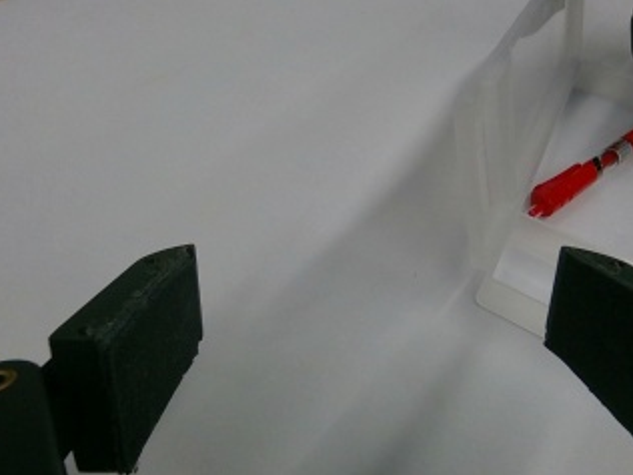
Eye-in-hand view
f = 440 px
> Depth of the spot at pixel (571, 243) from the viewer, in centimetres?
That's 20.5 centimetres.
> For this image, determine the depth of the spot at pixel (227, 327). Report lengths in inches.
6.8 inches or so.
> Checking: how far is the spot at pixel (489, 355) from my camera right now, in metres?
It's 0.169 metres away.
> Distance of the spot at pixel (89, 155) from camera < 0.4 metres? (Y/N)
Y
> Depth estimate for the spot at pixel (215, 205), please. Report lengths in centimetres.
21.3 centimetres from the camera.
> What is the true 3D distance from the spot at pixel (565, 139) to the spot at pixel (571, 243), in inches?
About 3.4 inches apart.
